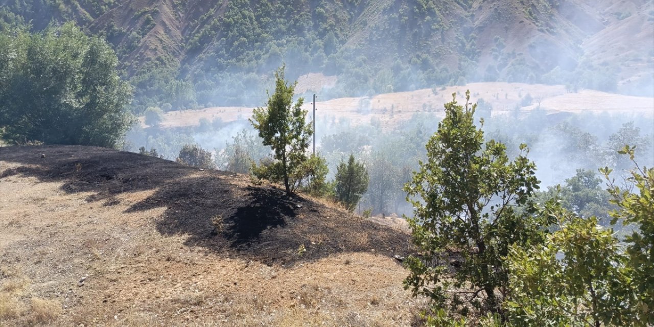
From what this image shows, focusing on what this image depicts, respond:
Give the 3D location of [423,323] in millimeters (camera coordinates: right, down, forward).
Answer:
(1478, 2458, 6008)

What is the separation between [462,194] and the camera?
4.22m

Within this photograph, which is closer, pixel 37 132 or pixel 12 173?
pixel 12 173

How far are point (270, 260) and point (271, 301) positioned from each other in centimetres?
141

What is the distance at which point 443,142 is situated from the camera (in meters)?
4.44

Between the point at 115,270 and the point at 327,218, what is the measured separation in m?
4.88

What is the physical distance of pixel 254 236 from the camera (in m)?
8.71

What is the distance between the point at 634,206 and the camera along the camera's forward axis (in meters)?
2.24

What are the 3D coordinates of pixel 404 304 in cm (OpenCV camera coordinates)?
(131, 239, 663)

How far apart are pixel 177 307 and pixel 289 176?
5615mm

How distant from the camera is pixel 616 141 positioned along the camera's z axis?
53812mm

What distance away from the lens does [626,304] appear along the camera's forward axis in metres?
2.45

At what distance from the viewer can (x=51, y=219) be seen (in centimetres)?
1073

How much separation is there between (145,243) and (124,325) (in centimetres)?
286

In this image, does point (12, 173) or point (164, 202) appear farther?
point (12, 173)

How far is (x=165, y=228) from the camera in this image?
367 inches

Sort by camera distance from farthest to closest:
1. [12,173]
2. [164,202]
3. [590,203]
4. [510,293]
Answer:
1. [590,203]
2. [12,173]
3. [164,202]
4. [510,293]

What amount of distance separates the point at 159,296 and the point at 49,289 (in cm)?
235

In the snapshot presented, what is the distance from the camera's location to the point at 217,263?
304 inches

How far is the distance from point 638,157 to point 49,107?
2610 inches

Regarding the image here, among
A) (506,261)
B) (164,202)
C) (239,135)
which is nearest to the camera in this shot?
(506,261)

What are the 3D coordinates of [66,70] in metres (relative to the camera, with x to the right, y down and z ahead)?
(-15.69, -5.59, 23.59)

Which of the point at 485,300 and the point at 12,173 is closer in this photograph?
the point at 485,300
